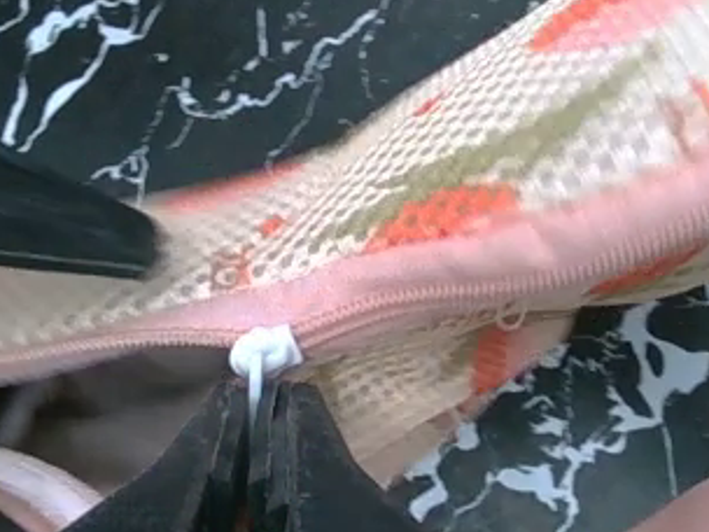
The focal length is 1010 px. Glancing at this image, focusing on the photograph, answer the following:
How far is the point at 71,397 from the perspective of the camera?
0.551 feet

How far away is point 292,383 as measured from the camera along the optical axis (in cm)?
14.0

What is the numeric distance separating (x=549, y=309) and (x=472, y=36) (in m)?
0.19

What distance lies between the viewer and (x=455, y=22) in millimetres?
322

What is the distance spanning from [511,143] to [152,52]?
0.829 feet

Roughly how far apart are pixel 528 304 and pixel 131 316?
0.188 ft

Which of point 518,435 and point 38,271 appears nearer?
point 38,271

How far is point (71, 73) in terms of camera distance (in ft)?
1.26

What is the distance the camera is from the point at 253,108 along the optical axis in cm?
34.9

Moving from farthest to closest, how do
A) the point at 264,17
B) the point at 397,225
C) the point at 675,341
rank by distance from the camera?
the point at 264,17 > the point at 675,341 > the point at 397,225

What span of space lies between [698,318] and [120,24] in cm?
23.0

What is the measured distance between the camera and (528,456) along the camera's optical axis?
0.975ft

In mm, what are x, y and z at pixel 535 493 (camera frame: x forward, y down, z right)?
(295, 66, 52)

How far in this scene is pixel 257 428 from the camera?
4.91 inches

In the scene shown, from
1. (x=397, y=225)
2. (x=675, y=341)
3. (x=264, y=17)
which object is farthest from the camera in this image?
(x=264, y=17)

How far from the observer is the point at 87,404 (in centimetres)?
16.8

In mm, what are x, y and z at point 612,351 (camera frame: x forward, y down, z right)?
(290, 24, 73)

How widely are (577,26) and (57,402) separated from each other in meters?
0.10

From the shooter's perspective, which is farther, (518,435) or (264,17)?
(264,17)

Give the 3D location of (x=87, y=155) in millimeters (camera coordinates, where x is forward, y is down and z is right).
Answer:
(375, -41, -100)

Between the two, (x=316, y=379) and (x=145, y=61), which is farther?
(x=145, y=61)

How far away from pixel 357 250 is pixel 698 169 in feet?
0.15

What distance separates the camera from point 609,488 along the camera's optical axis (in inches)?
11.31
